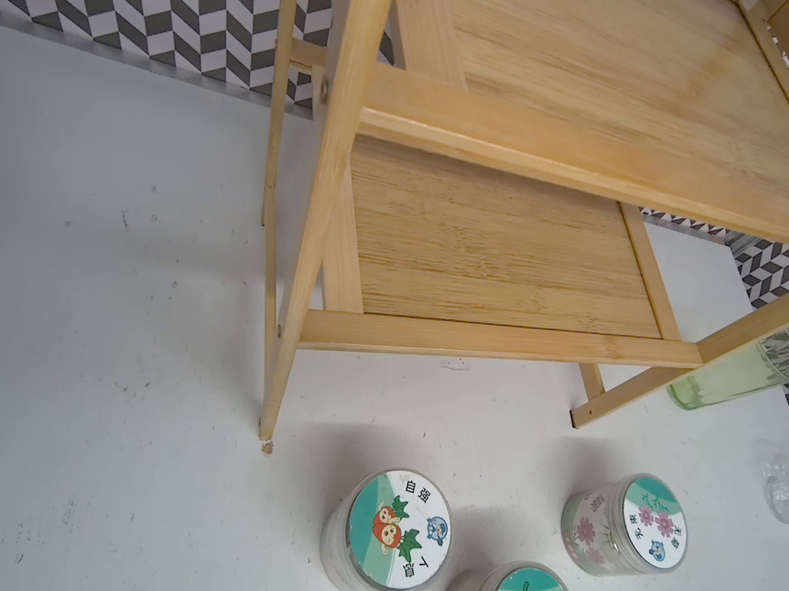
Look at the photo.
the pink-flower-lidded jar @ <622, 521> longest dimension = 0.113 meters.
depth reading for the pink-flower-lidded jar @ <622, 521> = 0.407 meters.
